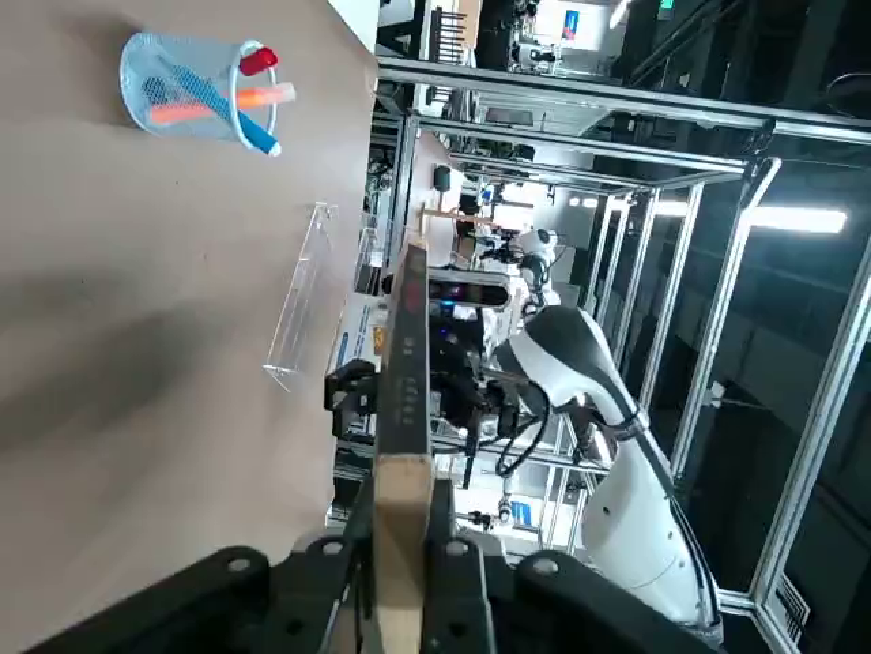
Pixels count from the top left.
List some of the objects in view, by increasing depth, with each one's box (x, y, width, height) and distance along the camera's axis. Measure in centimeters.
1. red marker: [240, 46, 38, 30]; 41.4 cm
2. blue marker: [161, 57, 121, 100]; 44.0 cm
3. blue mesh pen holder: [120, 33, 160, 122]; 44.8 cm
4. orange marker: [150, 83, 145, 42]; 46.5 cm
5. clear acrylic tray: [263, 203, 115, 189]; 93.2 cm

